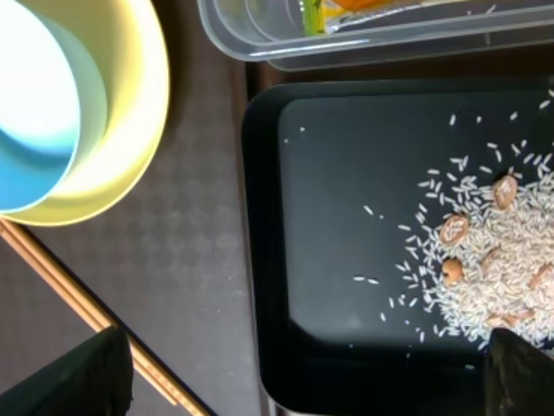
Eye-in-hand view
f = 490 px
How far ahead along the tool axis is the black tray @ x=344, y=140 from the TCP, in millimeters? ~193 millimeters
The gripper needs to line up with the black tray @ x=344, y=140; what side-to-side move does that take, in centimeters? 2.3 centimeters to the right
